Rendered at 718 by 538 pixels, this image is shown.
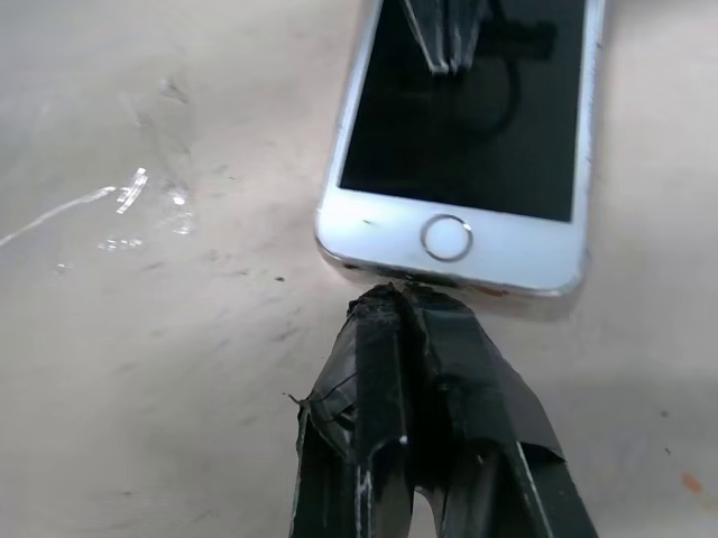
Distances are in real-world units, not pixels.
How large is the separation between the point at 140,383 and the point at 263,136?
0.068 meters

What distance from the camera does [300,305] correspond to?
0.105 m

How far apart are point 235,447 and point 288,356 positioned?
23 millimetres

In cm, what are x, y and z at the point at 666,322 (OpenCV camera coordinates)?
(6.9, 1.2, 9.6)

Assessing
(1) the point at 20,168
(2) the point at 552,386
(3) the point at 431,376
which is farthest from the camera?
(1) the point at 20,168

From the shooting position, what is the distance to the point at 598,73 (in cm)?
10.8

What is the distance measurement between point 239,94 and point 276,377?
2.89 inches

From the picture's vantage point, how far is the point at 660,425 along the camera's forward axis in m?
0.092

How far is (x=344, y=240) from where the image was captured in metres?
0.099

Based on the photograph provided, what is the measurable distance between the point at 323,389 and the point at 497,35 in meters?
0.093

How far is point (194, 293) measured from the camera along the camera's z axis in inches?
4.26

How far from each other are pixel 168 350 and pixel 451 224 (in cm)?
7.2

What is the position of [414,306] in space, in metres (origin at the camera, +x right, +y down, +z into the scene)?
(0.011, 0.007, 0.082)

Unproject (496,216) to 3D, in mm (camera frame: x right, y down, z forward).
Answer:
(31, -11, 96)

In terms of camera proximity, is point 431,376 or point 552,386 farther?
point 552,386

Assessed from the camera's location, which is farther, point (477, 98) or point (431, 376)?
point (477, 98)

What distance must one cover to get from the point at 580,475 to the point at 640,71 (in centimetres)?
9.6

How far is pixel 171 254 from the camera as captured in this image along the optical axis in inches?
4.37

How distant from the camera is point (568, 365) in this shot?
0.313 ft

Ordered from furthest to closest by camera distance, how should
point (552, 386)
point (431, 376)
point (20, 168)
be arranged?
point (20, 168) > point (552, 386) > point (431, 376)

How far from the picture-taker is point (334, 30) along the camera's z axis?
116mm

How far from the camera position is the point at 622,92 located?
0.107 m
